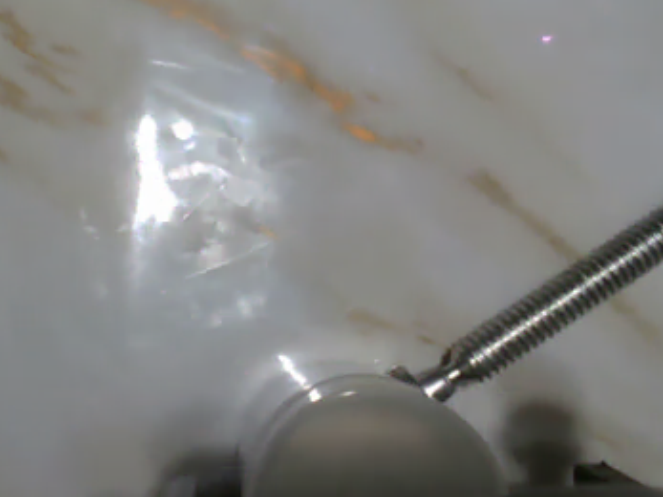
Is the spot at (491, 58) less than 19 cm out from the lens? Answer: No
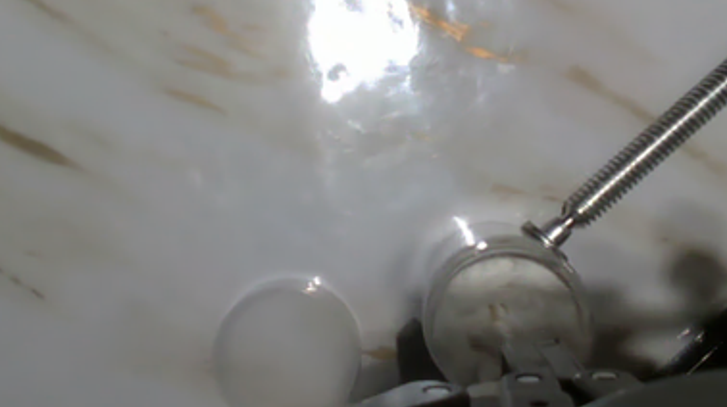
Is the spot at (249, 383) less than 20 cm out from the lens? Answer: No
